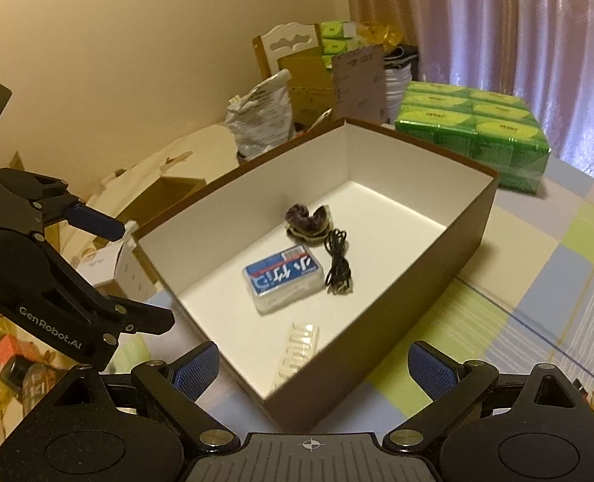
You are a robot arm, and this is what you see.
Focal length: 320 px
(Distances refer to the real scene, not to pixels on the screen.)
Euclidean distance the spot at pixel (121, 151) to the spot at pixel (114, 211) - 16.6 inches
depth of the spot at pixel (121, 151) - 56.0 inches
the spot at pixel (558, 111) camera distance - 40.3 inches
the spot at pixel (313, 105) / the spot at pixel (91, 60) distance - 41.5 inches
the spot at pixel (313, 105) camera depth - 47.6 inches
